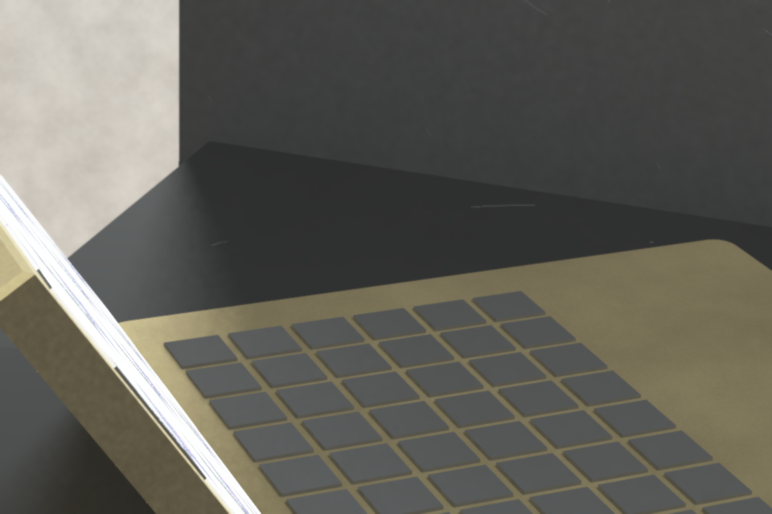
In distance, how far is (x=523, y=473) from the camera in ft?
1.925

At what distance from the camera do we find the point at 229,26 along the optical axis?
81.8 cm

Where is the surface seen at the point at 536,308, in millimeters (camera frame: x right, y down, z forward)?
(44, 15, 680)

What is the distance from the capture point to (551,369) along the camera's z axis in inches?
25.31

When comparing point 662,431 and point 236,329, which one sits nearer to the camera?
point 662,431

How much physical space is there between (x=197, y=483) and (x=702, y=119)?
1.535 feet

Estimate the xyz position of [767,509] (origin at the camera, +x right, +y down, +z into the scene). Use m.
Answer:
(0.094, 0.062, 0.574)

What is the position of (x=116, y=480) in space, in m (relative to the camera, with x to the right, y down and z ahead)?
(-0.070, 0.058, 0.602)

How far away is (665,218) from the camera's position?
0.783 metres

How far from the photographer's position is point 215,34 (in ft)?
2.692

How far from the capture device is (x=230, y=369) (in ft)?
2.086

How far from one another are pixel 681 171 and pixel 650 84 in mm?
32

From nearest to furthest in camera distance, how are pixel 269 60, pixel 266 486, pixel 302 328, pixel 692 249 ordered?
1. pixel 266 486
2. pixel 302 328
3. pixel 692 249
4. pixel 269 60

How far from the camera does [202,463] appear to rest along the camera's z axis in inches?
15.00

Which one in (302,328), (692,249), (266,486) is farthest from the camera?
(692,249)

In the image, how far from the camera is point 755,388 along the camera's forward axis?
639 mm

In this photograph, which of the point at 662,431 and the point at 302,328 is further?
the point at 302,328

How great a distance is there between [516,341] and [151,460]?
1.118 feet

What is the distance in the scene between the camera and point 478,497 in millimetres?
574

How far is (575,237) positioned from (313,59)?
0.117 m

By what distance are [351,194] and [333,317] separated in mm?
128

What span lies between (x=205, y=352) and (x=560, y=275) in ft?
0.397
